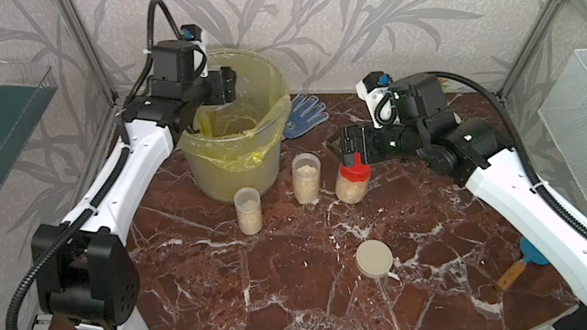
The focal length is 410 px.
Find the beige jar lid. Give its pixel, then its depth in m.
(374, 258), 0.896 m
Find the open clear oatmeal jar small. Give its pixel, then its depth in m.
(249, 209), 0.874 m
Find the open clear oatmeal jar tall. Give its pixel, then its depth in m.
(306, 166), 0.979 m
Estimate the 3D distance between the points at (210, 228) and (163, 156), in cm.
42.0
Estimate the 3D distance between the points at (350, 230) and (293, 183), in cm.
16.9
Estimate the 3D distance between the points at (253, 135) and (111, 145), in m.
0.54
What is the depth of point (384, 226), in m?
0.96
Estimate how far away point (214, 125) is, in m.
1.05
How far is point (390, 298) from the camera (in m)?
0.86
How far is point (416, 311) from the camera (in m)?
0.84
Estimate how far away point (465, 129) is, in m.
0.54
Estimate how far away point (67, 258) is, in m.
0.50
